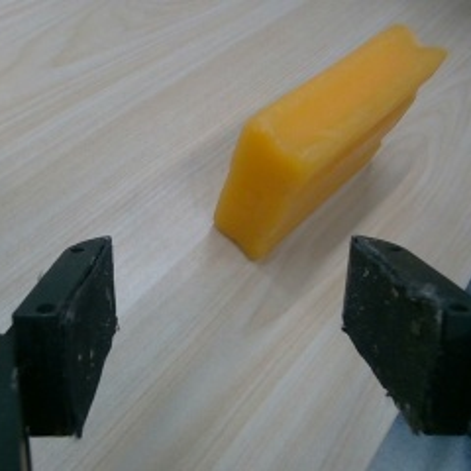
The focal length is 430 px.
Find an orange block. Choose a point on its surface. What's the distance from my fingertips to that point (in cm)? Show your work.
Where the fingertips would meet: at (232, 264), depth ≈ 11.4 cm
Orange block: at (311, 140), depth ≈ 15.5 cm
Ahead = object depth − fingertip depth = 15.5 − 11.4 = 4.1 cm
Right of the fingertips ≈ 3.2 cm
Down from the fingertips ≈ -4.2 cm
Distance = √(ahead² + right² + down²) = √(4.1² + 3.2² + (-4.2)²) = 6.7 cm
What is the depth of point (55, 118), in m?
0.232
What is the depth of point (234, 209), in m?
0.192
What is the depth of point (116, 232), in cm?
20.1
